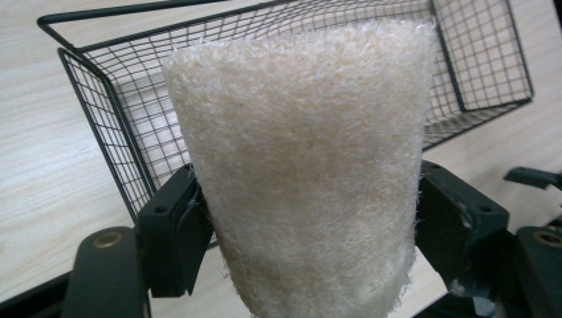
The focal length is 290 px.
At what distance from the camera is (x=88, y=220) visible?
0.239 metres

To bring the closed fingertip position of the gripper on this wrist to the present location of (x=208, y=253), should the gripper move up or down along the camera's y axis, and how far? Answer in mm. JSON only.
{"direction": "down", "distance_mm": 81}

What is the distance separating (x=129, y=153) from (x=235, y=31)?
14.7cm

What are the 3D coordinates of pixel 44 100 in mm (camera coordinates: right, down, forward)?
(-191, -48, 230)

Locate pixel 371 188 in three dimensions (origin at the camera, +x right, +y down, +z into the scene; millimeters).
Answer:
(20, 6, 63)

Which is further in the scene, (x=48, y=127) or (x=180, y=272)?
(x=48, y=127)

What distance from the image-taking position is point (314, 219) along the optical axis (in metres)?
0.064

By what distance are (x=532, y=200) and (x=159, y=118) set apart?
0.476 m

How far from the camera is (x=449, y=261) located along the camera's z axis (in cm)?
7.3

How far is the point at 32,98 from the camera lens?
0.228m

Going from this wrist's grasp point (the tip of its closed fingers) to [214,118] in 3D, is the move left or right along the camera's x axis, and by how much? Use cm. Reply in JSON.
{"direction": "left", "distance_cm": 2.3}

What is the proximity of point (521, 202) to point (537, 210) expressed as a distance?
0.032 m

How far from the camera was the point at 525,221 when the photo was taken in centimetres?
38.3

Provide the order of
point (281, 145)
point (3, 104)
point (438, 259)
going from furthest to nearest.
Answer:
point (3, 104) > point (438, 259) > point (281, 145)

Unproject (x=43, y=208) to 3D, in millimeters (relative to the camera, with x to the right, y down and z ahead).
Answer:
(-192, 40, 230)

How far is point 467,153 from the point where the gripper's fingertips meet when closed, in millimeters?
329

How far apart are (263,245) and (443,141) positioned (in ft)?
0.745

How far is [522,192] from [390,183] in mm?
438

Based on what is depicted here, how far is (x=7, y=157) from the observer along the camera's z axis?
22.3 cm

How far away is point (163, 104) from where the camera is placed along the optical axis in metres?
0.255

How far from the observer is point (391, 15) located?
32.3 centimetres

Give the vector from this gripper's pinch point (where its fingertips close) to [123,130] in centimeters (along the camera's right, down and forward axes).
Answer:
(-14.3, -3.2, 13.0)

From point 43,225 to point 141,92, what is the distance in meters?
0.134

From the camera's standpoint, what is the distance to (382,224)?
68 mm

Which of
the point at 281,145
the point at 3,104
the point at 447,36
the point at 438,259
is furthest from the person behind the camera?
the point at 447,36

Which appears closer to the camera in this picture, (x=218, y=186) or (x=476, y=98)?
(x=218, y=186)
